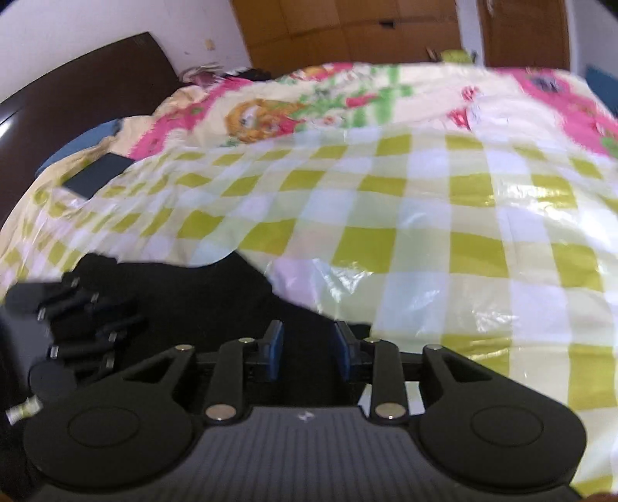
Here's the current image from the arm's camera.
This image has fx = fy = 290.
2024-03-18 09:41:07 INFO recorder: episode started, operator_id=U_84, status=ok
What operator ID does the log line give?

U_84

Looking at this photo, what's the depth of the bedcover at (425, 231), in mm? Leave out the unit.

255

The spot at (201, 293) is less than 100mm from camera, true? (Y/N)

N.

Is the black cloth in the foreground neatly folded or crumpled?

Crumpled

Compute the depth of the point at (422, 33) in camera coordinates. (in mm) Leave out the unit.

1301

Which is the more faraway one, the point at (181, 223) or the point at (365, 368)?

point at (181, 223)

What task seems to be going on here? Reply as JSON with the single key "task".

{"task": "handling a dark piece of cloth on a bed, perhaps to fold it or lay it out"}

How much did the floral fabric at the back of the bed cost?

Can't tell from the photo

